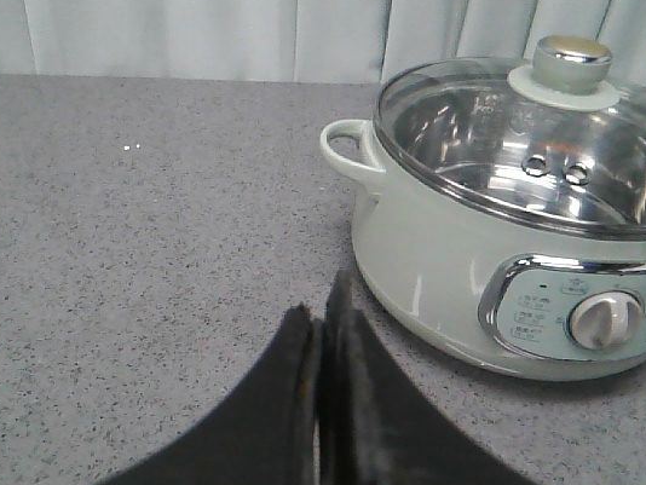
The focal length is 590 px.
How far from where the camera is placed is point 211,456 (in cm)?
6.8

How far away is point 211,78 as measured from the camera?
2.487 feet

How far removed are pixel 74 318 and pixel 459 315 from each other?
0.858ft

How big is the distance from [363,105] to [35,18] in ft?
1.291

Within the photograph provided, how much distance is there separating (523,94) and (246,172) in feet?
0.980

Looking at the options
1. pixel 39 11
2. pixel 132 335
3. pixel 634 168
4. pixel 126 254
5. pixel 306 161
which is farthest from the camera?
pixel 39 11

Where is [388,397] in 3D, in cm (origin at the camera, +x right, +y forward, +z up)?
(1.0, 8.7, -2.2)

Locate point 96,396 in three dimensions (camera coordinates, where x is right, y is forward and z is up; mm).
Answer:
(-139, 372, -94)

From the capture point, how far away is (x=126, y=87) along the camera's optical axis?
28.36 inches

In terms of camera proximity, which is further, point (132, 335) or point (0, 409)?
point (132, 335)

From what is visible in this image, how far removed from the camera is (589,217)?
448mm

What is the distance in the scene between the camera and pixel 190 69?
2.456ft

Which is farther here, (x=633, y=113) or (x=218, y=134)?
(x=218, y=134)

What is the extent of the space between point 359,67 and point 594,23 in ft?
1.018

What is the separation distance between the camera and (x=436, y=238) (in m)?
0.348

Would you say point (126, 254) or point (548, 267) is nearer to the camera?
point (548, 267)

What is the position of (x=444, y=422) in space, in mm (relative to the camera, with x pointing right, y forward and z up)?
(16, 80, -24)

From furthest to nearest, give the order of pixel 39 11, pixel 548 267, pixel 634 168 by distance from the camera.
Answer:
1. pixel 39 11
2. pixel 634 168
3. pixel 548 267

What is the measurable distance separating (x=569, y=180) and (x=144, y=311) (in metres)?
0.344

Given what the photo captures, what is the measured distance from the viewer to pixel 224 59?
2.442ft

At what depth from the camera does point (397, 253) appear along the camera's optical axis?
378mm

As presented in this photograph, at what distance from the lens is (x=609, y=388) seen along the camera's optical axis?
1.313 ft

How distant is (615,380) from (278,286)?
0.245 m
